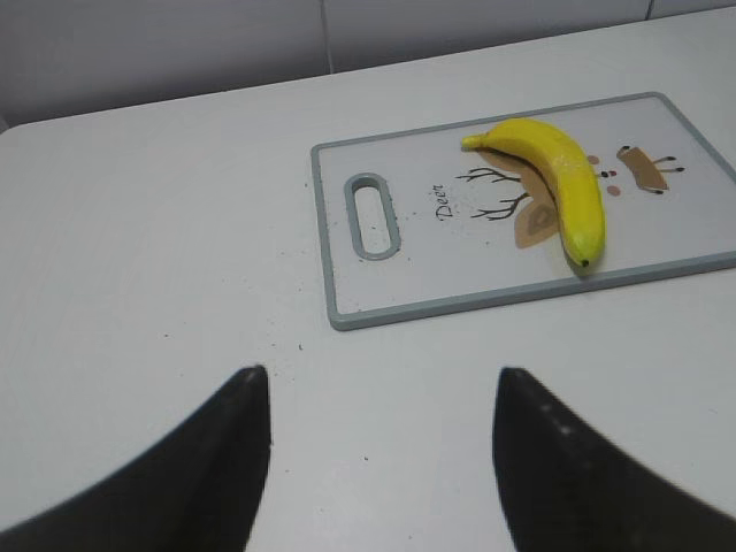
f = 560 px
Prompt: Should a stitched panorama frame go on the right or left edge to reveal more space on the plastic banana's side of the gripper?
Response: Right

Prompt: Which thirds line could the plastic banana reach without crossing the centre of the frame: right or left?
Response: Right

